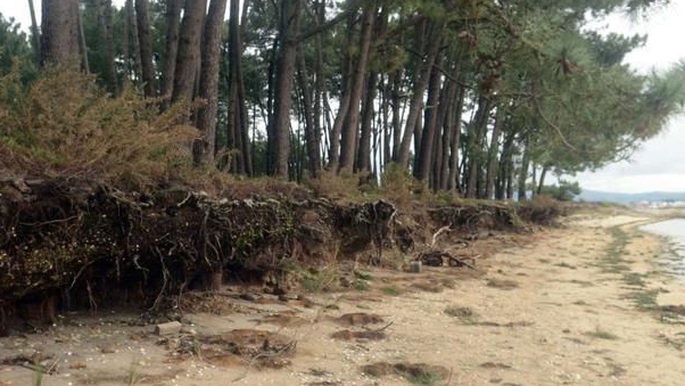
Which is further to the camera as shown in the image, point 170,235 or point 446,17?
point 446,17

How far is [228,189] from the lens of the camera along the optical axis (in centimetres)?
538

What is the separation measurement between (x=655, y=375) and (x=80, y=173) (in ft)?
14.6

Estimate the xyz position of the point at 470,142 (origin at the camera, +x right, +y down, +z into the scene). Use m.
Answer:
(5.50, -2.17, 26.38)

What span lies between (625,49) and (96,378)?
20493 mm

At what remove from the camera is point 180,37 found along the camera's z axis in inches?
284

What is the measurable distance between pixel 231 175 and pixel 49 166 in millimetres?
2963

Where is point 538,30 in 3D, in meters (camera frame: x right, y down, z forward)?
(2.46, -2.06, 7.78)

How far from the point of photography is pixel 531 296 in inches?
315

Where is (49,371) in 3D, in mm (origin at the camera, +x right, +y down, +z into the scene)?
(-1660, 1012, 3250)

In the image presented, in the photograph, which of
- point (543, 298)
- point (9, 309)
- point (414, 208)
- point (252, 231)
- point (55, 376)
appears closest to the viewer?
point (55, 376)

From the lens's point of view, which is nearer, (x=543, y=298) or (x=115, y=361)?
(x=115, y=361)

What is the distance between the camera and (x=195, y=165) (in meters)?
6.46

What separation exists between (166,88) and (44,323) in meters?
4.71

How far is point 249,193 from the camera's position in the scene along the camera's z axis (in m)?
5.65

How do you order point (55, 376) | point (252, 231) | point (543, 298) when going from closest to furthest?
point (55, 376)
point (252, 231)
point (543, 298)

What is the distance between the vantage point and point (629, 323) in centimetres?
673

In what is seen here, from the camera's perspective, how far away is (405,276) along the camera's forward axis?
28.1ft

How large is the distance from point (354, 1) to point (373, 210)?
505 cm

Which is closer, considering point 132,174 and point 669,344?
point 132,174

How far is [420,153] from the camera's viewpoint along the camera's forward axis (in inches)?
733

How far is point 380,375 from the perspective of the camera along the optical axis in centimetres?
405

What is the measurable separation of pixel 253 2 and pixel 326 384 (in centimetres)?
1758
